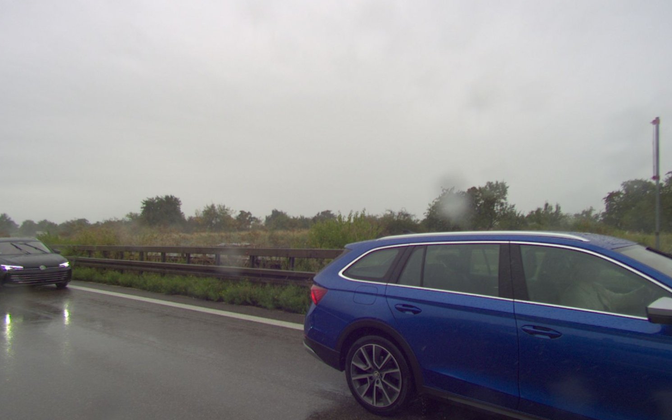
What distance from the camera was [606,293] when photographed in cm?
273

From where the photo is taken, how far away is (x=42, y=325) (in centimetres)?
1207

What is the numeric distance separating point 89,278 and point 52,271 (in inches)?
90.8

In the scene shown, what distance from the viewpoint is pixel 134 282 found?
1285 cm

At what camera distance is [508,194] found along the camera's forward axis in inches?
2711

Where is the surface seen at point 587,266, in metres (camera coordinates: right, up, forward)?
(1.57, -0.34, 2.88)

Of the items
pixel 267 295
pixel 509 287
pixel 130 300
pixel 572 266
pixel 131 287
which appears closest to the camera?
pixel 572 266

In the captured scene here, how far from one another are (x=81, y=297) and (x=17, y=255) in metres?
3.47

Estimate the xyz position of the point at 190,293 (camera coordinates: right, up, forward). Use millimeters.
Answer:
(-3613, -2014, 10848)

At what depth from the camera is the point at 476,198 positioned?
240 feet

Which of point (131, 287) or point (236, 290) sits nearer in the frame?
point (236, 290)

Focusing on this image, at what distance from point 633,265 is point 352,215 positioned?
8.21m

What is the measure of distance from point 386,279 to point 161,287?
9094 millimetres

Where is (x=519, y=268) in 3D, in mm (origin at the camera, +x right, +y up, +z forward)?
(1302, -403, 3240)

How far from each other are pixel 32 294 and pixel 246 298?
23.1 feet

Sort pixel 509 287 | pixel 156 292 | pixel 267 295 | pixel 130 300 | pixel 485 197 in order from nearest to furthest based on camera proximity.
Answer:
pixel 509 287 < pixel 267 295 < pixel 130 300 < pixel 156 292 < pixel 485 197

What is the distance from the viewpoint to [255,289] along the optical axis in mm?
9739

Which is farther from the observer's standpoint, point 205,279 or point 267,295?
point 205,279

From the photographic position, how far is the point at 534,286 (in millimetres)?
3679

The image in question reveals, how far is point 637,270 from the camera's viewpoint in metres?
2.91

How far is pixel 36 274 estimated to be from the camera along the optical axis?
12.2 metres

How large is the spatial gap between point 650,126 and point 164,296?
35.1ft

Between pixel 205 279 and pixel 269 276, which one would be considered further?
pixel 205 279
